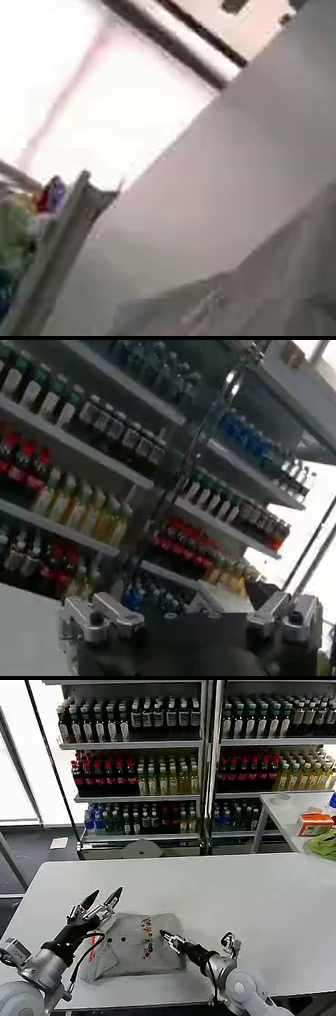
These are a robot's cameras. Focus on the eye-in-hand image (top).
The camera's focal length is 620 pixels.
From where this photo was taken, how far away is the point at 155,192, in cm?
The camera is 66.1 cm from the point at 155,192.

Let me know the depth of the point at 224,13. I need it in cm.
142.0 cm.

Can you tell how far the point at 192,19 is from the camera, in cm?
The depth is 138.7 cm.

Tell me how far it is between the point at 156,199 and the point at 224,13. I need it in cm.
It's about 87.9 cm.

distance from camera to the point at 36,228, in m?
1.334 m.

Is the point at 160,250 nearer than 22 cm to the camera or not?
No

